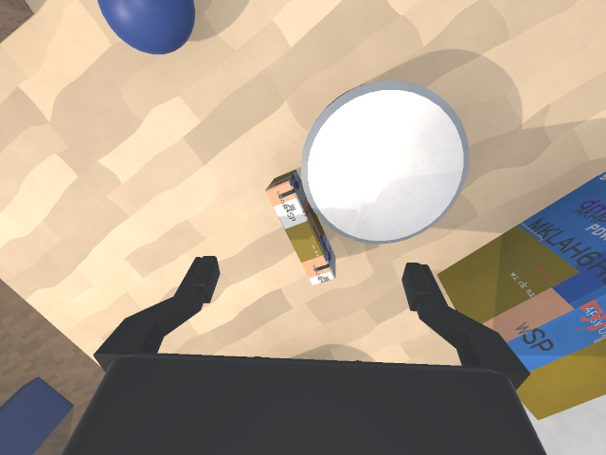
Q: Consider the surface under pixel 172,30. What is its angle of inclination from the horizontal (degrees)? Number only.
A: 66
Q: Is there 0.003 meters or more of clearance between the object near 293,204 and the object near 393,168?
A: Yep.
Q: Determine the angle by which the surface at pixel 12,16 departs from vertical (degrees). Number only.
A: 0
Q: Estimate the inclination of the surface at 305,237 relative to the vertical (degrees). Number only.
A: 90
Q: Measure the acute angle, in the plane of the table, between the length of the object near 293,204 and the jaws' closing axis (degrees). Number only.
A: 65
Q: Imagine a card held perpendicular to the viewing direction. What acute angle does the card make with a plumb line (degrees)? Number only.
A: 66
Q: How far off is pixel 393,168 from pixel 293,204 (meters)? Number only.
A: 0.057
